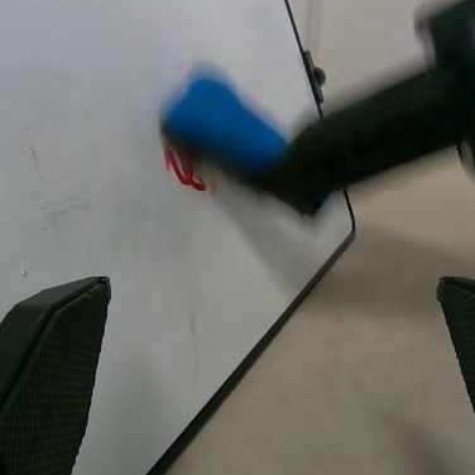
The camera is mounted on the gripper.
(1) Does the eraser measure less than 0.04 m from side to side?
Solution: Yes.
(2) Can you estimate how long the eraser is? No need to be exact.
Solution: Approximately 0.04 m.
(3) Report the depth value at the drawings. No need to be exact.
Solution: Approximately 0.18 m.
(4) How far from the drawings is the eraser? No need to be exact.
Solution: Approximately 0.02 m.
